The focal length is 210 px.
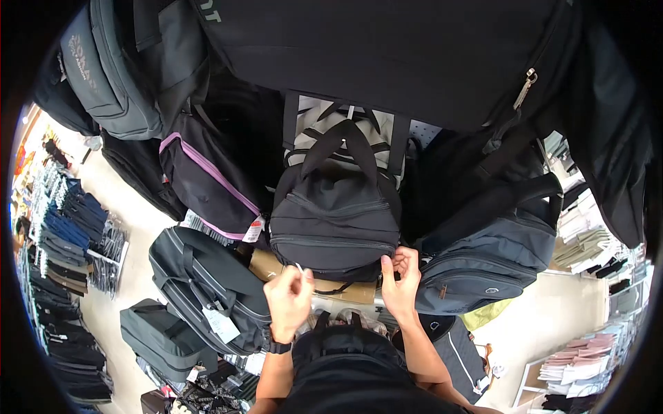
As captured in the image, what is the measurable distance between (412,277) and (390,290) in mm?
47

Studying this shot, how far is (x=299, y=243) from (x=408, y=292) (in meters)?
0.219

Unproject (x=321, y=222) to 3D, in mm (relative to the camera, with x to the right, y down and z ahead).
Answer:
(-23, 18, 318)

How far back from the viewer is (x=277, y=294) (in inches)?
12.35

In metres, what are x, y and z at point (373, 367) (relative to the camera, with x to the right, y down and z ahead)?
(0.077, 0.324, 0.346)

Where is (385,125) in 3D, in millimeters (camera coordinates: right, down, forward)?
(85, -148, 339)

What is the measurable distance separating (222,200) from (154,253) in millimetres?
455

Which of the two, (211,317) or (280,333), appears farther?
(211,317)

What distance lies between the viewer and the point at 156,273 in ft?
1.627

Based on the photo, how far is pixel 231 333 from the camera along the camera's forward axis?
0.500 m

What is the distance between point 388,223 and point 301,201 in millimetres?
131

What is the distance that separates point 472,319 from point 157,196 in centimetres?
187.5

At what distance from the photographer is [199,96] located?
7.56 inches

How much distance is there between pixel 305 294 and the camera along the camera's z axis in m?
0.323

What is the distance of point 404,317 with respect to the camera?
0.361 m

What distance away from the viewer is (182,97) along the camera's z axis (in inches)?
6.91

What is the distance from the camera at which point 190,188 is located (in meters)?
0.330

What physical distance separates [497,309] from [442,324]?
0.922 m

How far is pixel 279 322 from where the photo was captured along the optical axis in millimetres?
319
